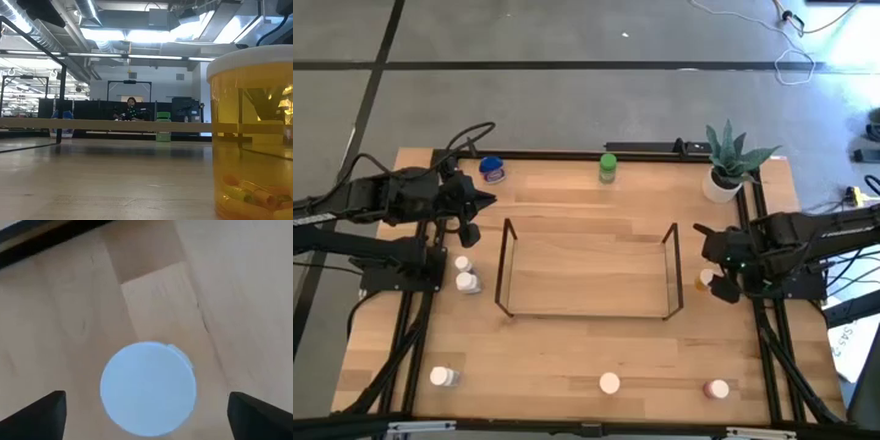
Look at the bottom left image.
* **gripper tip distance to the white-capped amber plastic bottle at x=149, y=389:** 1 inch
